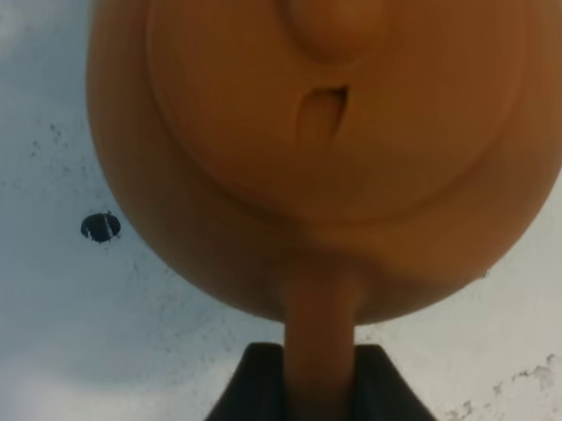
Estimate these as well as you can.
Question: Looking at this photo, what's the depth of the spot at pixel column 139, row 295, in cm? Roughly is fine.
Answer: 17 centimeters

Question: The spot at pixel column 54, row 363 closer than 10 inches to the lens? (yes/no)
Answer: yes

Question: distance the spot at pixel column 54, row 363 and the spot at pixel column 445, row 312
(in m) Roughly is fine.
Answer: 0.09 meters

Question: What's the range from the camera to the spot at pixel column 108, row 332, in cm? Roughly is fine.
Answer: 17 centimeters

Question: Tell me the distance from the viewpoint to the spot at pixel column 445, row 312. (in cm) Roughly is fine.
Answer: 18 centimeters

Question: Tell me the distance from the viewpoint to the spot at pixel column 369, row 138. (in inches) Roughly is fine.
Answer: 4 inches

